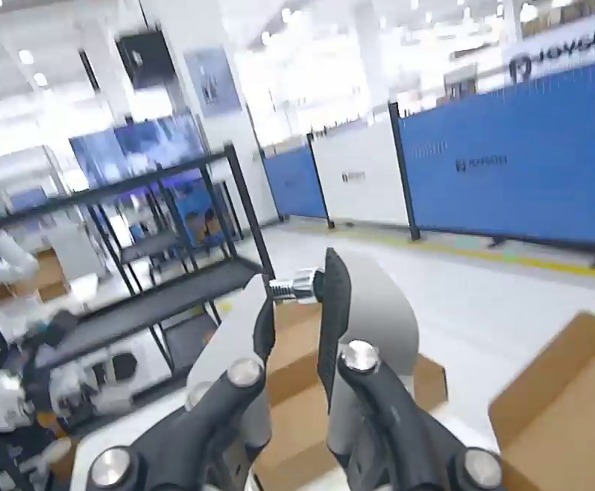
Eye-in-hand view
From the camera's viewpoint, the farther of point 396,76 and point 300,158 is point 396,76.
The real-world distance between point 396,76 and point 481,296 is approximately 4.41m.
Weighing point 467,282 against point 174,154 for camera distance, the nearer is point 467,282.
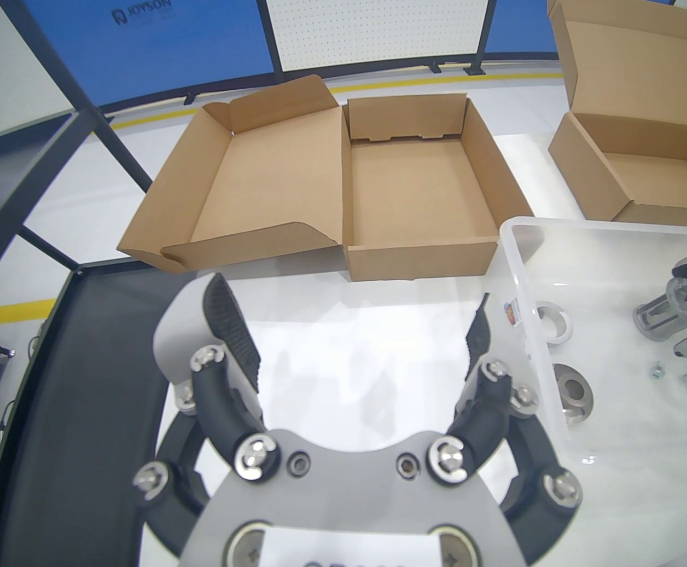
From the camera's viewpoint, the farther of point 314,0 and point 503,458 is point 314,0.
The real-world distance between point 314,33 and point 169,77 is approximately 0.86m.
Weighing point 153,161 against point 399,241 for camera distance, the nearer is point 399,241.
